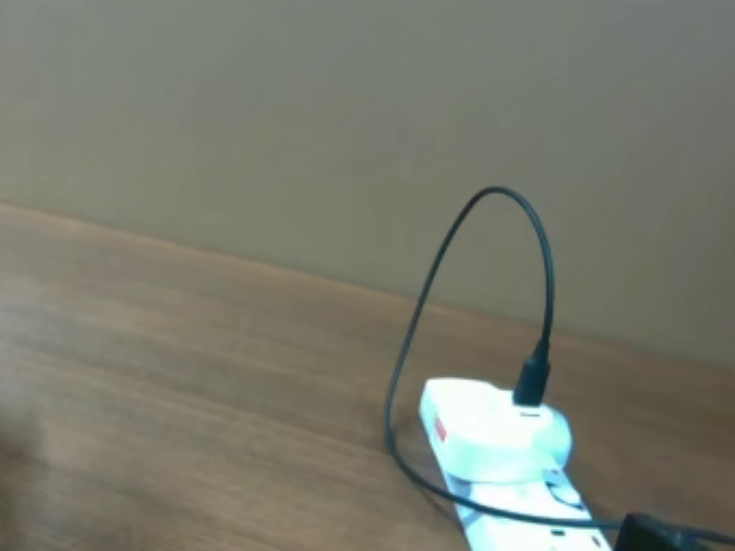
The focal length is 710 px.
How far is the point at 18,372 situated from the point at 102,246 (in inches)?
8.53

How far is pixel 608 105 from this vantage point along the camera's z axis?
22.12 inches

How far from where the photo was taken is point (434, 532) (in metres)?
0.372

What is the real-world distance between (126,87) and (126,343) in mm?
263

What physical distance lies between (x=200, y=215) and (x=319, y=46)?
0.190m

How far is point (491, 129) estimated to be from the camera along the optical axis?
22.90 inches

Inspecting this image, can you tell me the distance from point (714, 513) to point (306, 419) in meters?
0.244

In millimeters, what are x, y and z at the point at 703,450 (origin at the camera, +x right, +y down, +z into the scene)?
(221, 116, 496)

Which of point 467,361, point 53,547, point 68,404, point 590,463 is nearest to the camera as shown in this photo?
point 53,547

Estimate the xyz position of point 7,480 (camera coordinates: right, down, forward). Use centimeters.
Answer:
(-18.6, 10.6, 34.0)

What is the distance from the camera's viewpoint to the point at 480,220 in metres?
0.610

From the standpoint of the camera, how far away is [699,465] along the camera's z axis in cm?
47.9

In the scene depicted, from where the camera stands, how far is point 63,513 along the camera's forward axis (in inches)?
12.95

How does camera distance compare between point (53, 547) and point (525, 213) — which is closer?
point (53, 547)

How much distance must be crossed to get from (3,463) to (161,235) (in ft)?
1.128

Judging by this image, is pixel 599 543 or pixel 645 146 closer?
pixel 599 543

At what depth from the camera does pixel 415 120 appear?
0.589m

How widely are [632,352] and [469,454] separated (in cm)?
30.0

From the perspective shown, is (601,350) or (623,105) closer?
(623,105)

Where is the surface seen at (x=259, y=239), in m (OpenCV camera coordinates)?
(-0.102, -0.033, 0.650)

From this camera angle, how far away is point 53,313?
0.501m

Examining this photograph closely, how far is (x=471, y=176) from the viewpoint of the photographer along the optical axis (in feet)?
1.962

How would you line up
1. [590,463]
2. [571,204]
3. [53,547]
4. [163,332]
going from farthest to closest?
[571,204] > [163,332] > [590,463] > [53,547]
